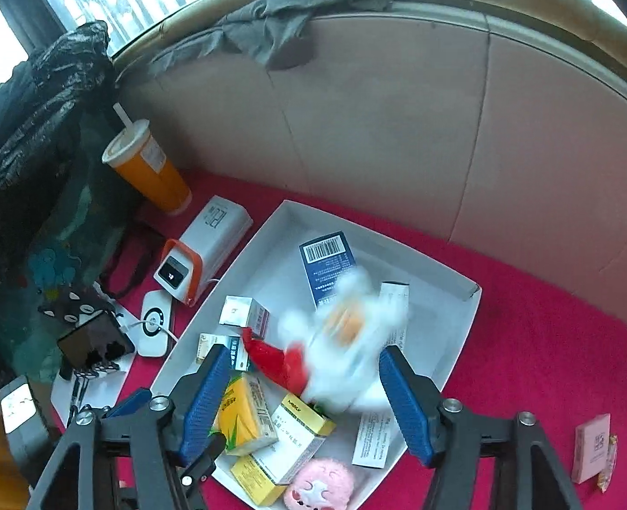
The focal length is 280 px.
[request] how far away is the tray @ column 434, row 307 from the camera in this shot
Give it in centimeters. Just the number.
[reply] 27.6
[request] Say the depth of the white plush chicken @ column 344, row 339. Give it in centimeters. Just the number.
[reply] 18.9
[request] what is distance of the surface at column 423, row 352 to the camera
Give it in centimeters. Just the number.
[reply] 25.6
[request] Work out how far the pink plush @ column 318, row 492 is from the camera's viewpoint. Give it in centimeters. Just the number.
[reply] 17.4
